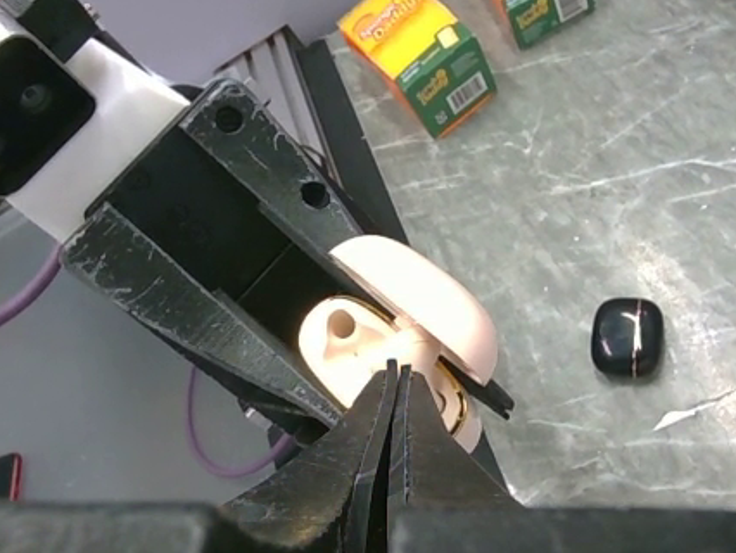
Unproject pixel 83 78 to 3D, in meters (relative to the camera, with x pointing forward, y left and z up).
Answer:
(0.209, 0.083, 0.058)

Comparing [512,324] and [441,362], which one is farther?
[512,324]

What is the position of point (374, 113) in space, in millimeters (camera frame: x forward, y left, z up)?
(643, -6, 152)

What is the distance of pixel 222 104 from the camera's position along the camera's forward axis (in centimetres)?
20.0

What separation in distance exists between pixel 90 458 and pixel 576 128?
500 mm

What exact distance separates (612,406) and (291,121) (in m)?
0.42

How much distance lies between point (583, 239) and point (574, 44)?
0.623 feet

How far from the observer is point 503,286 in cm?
50.2

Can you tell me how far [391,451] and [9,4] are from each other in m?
0.17

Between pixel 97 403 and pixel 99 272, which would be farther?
pixel 97 403

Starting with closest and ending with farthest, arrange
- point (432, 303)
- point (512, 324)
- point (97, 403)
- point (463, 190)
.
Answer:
point (432, 303)
point (512, 324)
point (463, 190)
point (97, 403)

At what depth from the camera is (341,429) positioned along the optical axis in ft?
0.35

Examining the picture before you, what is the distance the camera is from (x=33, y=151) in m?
0.20

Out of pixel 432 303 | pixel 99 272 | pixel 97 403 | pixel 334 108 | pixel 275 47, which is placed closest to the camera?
pixel 432 303

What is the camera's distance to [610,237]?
48.0 cm

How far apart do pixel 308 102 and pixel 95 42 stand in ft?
1.61

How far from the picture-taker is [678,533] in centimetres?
3.1

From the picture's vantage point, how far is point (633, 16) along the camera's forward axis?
21.90 inches

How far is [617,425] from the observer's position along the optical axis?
0.42 meters

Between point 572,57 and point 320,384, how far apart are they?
47.5 cm

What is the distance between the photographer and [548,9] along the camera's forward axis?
0.57 metres

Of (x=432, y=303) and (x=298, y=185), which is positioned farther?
(x=298, y=185)

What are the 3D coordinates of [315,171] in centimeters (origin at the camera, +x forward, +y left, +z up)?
(20.2, 1.5, 3.0)
